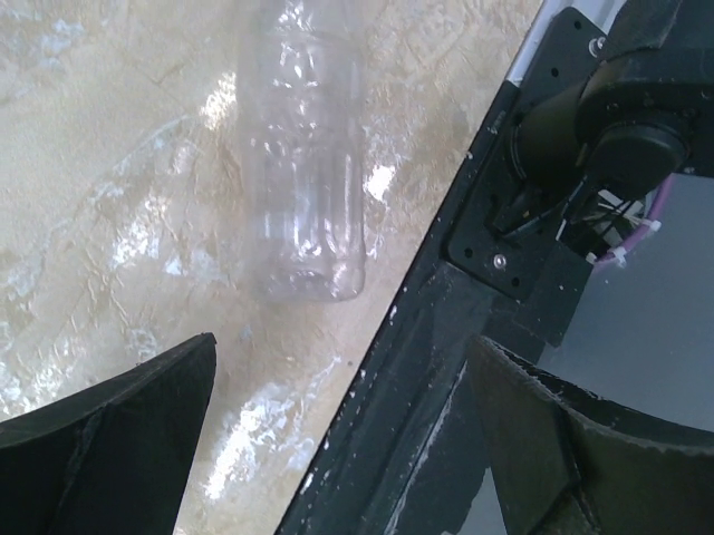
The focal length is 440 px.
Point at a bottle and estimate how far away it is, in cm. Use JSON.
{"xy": [298, 78], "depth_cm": 25.5}
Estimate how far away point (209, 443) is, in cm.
24.5
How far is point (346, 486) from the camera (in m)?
0.265
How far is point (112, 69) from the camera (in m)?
0.226
